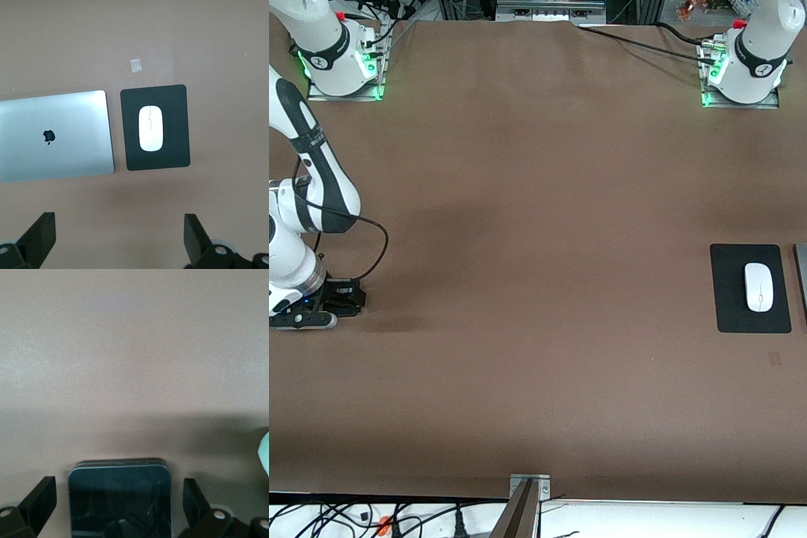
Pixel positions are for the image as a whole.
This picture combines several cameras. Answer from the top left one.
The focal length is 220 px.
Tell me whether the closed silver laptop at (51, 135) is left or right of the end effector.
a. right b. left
b.
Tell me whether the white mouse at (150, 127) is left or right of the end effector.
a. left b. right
b.
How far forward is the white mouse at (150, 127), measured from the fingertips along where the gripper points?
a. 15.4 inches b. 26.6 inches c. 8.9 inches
a.
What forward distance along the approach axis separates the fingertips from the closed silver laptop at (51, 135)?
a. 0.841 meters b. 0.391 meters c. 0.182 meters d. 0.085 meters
b.
